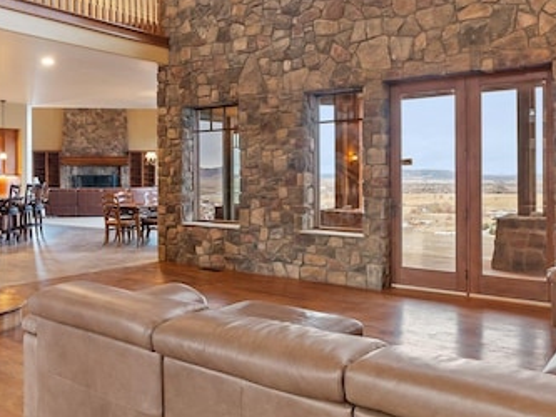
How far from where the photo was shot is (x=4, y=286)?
18.5ft

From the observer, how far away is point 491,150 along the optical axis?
205 inches

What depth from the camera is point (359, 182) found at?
622 centimetres

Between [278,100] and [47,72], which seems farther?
[47,72]

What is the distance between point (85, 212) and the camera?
53.1 feet

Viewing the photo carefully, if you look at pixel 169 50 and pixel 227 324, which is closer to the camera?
pixel 227 324

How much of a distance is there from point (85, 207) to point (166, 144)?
9498 mm

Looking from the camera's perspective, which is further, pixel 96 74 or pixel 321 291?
pixel 96 74

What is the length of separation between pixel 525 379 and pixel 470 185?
4338mm

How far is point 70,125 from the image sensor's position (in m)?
17.0

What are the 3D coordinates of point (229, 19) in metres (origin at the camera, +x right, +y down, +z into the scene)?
(-0.59, -2.31, 6.79)

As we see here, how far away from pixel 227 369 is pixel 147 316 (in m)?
0.42

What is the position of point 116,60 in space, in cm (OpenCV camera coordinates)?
(-225, -206, 778)

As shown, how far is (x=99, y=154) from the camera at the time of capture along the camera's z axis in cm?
1704

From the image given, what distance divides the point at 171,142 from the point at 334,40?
270cm

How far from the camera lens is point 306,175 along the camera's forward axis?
20.7 ft

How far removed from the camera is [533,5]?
4.75 meters

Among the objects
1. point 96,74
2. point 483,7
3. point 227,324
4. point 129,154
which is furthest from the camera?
point 129,154

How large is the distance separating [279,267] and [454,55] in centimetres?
295

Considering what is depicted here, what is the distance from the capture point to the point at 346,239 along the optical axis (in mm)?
5998

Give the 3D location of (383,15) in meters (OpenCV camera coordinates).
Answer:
(1.05, -1.93, 5.58)

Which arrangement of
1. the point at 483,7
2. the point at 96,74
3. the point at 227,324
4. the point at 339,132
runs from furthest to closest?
the point at 96,74 > the point at 339,132 > the point at 483,7 > the point at 227,324

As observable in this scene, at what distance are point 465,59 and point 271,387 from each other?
14.3 ft
